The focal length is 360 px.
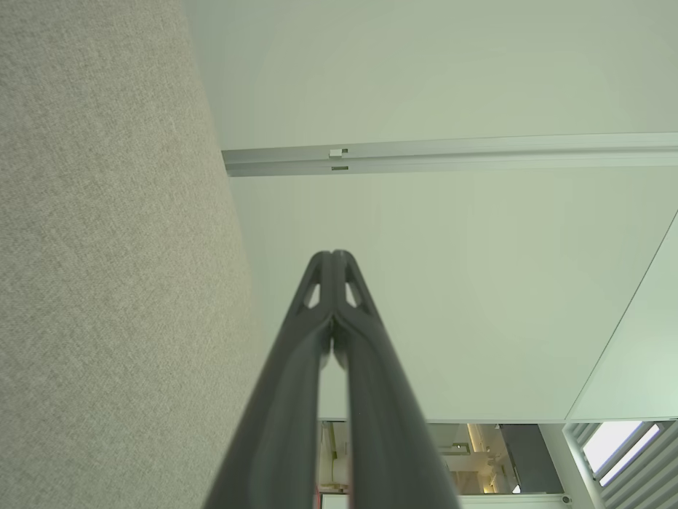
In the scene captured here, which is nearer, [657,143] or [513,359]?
[657,143]

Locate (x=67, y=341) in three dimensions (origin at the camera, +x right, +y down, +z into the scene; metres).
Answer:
(-0.137, 0.044, 0.172)

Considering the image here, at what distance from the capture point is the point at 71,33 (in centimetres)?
17.0

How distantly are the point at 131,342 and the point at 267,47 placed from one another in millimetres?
561

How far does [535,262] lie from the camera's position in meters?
0.897

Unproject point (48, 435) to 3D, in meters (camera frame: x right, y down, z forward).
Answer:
(-0.139, 0.087, 0.161)

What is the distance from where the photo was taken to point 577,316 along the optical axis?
3.316 ft

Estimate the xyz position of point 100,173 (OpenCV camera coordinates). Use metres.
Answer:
(-0.136, -0.046, 0.193)

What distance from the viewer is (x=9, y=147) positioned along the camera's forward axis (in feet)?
0.458

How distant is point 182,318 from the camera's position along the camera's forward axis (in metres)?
0.285

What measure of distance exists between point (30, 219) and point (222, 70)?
1.874ft

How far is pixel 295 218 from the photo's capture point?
82.7cm

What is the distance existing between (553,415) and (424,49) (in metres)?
1.321

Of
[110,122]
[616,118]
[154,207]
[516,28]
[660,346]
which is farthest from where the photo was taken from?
[660,346]

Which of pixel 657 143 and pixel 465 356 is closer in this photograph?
pixel 657 143

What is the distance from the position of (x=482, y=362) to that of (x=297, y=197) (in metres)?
0.797

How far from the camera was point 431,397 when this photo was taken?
4.089 ft

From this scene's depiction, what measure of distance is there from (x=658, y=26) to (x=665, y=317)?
2.704 feet

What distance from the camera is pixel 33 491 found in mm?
154

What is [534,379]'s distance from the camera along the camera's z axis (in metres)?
1.184

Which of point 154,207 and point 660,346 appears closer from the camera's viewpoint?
point 154,207

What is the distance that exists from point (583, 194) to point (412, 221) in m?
0.370

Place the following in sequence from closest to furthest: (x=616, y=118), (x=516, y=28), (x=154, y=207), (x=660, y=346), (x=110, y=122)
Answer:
(x=110, y=122)
(x=154, y=207)
(x=516, y=28)
(x=616, y=118)
(x=660, y=346)
